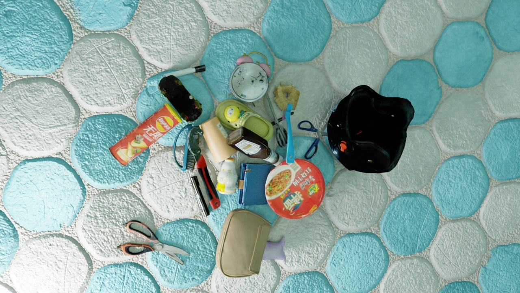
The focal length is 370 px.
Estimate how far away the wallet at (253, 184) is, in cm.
116.7
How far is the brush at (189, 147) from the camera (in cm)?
111.8
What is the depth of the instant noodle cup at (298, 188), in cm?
118.2
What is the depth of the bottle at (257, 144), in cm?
112.6
